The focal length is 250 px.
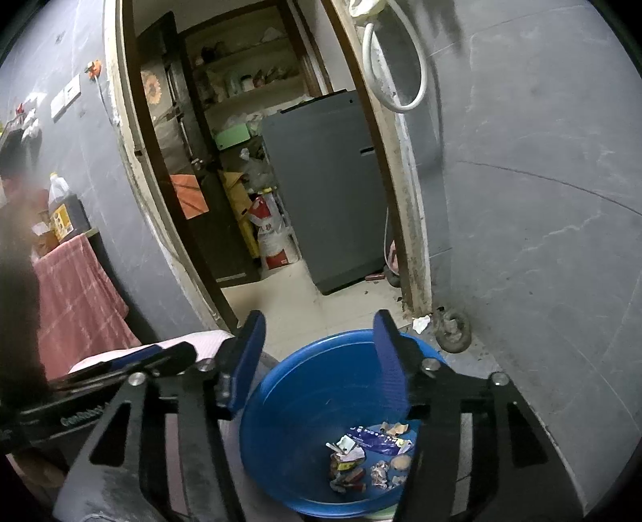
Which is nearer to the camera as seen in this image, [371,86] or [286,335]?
[371,86]

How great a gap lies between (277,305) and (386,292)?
0.56 metres

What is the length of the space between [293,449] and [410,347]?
14.74 inches

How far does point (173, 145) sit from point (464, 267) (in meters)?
1.58

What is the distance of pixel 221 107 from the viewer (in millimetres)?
1524

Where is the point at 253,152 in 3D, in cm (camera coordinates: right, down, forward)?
(-40.6, -65.8, 145.7)

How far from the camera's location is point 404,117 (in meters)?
0.56

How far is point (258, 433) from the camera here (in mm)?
256

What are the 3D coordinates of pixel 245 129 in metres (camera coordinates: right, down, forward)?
(-0.499, -0.881, 1.522)

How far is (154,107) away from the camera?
107.4 centimetres

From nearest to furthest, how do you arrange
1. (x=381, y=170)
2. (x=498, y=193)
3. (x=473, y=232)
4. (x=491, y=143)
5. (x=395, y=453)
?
(x=395, y=453) < (x=491, y=143) < (x=498, y=193) < (x=473, y=232) < (x=381, y=170)

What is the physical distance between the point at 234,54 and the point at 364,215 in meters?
1.64

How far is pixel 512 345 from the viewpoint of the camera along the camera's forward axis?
48.0 centimetres

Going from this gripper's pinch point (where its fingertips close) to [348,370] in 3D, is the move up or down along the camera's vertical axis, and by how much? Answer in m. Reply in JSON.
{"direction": "down", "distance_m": 0.155}

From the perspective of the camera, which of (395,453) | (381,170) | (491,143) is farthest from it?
(381,170)

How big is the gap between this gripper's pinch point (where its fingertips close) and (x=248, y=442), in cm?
23.0

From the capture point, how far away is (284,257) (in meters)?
1.63

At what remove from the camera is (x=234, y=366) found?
0.08m

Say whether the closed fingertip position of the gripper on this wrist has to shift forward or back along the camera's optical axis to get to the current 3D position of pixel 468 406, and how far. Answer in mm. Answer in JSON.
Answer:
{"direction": "back", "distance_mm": 68}

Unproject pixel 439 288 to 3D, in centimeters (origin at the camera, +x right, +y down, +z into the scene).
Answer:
(44.3, 12.0, 80.2)

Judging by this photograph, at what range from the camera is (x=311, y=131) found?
89.4 centimetres

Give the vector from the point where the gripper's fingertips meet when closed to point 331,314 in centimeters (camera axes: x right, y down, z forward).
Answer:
(6.4, 22.7, 94.2)

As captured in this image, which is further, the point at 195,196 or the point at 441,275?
the point at 195,196

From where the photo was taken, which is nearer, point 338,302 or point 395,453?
point 395,453

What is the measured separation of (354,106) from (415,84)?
1.384 ft

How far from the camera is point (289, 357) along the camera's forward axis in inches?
14.01

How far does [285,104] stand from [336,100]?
37.73 inches
